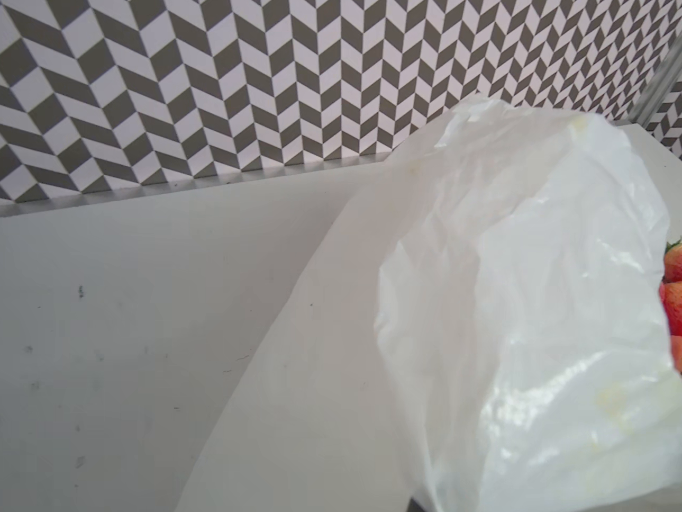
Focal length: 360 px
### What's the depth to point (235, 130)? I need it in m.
0.433 meters.

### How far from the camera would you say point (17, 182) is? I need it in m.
0.413 meters.

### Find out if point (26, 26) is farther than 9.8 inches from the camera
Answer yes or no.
Yes.

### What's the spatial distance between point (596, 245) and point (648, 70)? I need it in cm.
76.2 centimeters.

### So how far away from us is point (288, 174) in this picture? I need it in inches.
18.4 inches.

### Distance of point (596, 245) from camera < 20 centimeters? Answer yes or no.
Yes.

